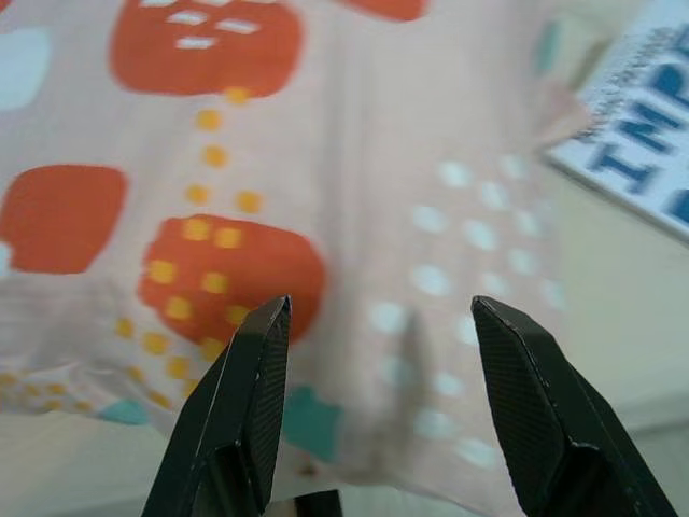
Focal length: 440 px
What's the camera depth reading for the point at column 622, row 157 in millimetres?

304 mm

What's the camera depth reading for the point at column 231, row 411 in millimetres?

73 mm

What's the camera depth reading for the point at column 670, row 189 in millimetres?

297 mm

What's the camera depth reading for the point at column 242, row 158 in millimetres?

176 mm

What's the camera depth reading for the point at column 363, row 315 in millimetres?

168 mm

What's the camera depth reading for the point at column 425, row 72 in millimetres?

192 mm

